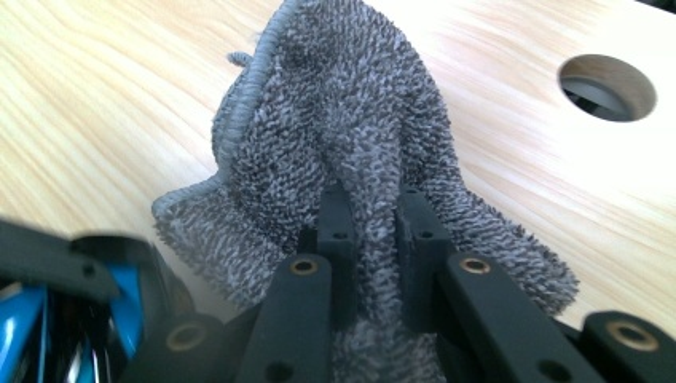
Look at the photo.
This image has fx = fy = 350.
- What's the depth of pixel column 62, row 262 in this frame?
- 10.4 cm
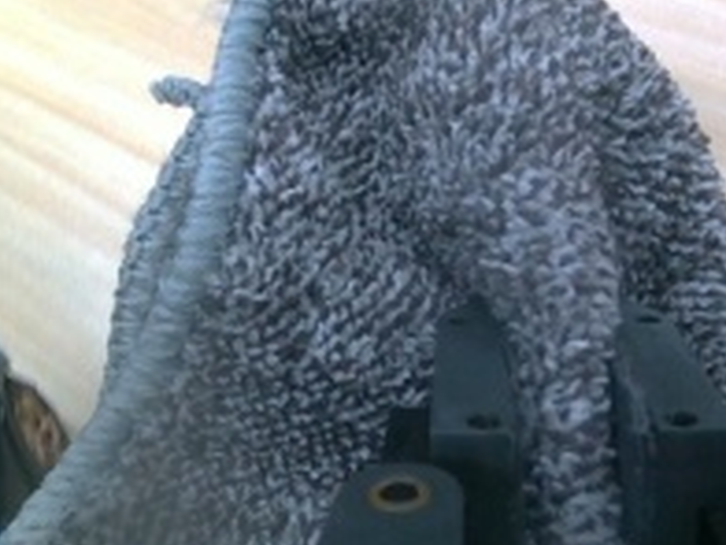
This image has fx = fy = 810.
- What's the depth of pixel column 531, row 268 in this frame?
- 8.9 cm
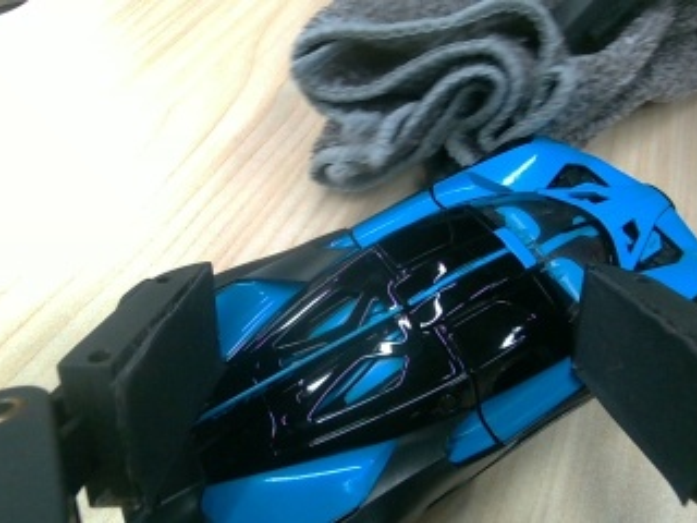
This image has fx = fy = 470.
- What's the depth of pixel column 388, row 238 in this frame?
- 11.5 cm
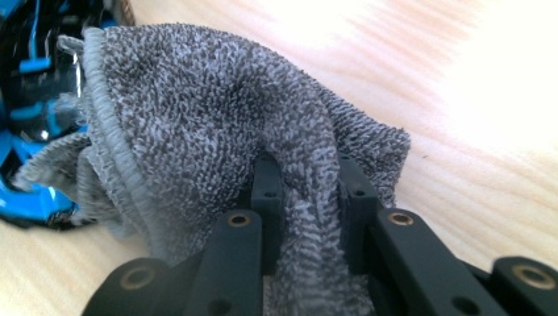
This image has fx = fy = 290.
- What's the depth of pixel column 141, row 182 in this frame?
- 8.0 cm
